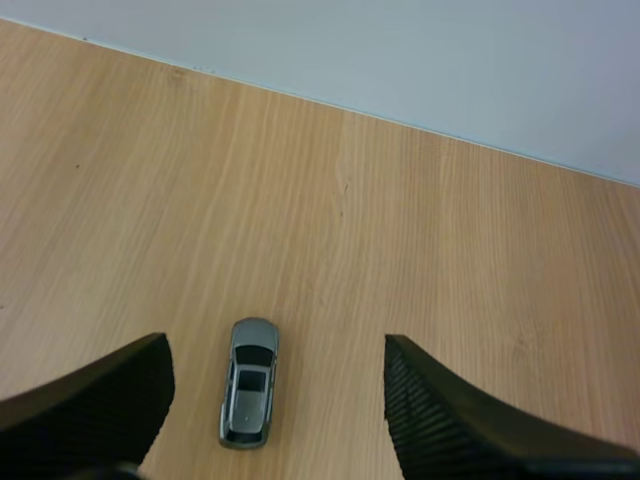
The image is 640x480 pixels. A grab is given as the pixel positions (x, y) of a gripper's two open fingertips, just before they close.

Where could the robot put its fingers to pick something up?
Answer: [[205, 377], [291, 384]]

